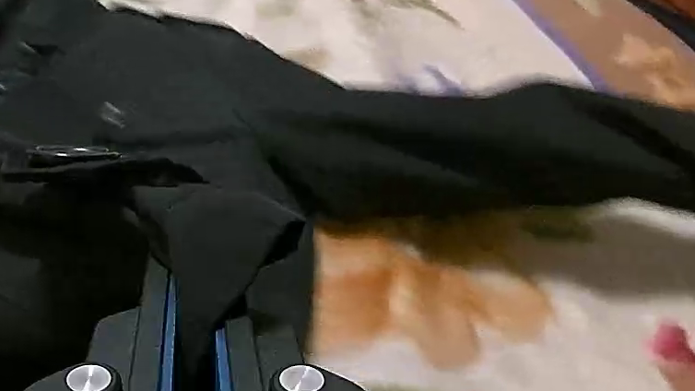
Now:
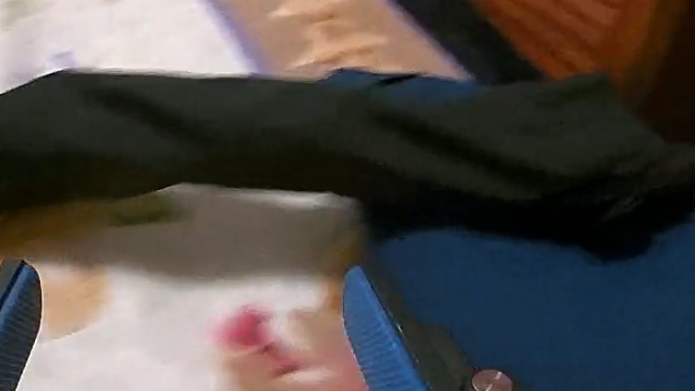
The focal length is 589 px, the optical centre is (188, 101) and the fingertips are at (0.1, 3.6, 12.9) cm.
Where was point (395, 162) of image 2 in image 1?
out of view
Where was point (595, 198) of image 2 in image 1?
out of view
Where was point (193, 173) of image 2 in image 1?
[641, 188]
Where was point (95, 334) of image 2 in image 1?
[555, 341]
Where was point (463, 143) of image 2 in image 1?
out of view
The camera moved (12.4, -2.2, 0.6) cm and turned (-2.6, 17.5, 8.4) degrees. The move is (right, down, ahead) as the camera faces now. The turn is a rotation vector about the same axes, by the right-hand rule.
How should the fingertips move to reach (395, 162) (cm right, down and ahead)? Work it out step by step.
Same point in image 1: out of view, so can't triangulate
Depth ≈ 20.8 cm
Right of the camera ≈ 7.7 cm
Down from the camera ≈ 2.3 cm
Offset = (right, down, depth) - fingertips = (7.7, 2.3, 20.8) - (0.1, 3.6, 12.9) = (7.6, -1.3, 7.9) cm
Is that point where the fingertips would close? no
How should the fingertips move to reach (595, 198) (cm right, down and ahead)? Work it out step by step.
Same point in image 1: out of view, so can't triangulate
Depth ≈ 19.7 cm
Right of the camera ≈ 16.8 cm
Down from the camera ≈ 4.0 cm
Offset = (right, down, depth) - fingertips = (16.8, 4.0, 19.7) - (0.1, 3.6, 12.9) = (16.7, 0.4, 6.8) cm
Is that point where the fingertips would close? no
